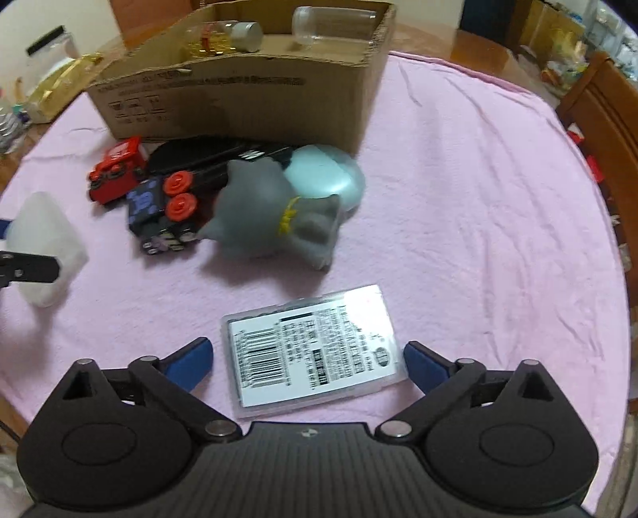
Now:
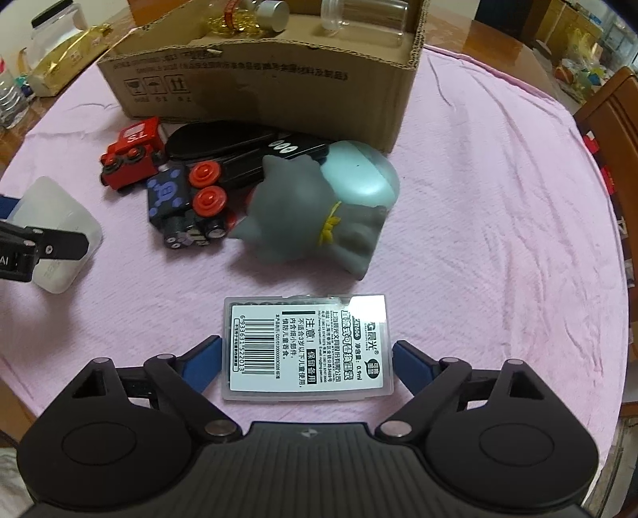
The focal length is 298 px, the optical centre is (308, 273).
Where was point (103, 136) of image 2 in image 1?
[92, 157]
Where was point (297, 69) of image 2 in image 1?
[258, 80]
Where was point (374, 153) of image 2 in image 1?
[339, 153]
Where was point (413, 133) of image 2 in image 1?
[382, 134]
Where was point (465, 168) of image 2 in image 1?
[436, 163]
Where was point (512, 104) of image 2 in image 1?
[487, 100]
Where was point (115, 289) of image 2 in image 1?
[99, 296]
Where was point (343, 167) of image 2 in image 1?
[307, 168]
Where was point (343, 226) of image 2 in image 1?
[299, 216]
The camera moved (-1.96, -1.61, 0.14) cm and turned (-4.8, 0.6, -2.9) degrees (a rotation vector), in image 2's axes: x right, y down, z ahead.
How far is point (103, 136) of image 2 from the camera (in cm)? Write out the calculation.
In image 1: (92, 157)
Lens distortion: too large to triangulate
Estimated depth ≈ 21.5 cm
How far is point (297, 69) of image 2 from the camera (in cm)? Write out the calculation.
In image 1: (258, 80)
Lens distortion: too large to triangulate
Estimated depth ≈ 14.2 cm
